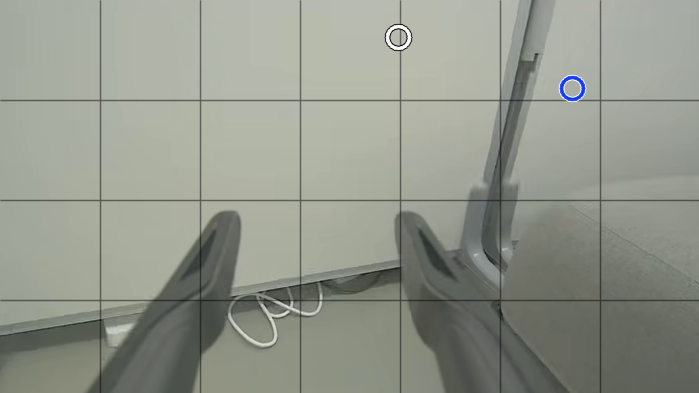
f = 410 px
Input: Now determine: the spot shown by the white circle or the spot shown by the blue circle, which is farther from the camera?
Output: spot shown by the blue circle
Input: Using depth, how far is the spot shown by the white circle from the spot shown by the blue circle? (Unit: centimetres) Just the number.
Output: 41.3
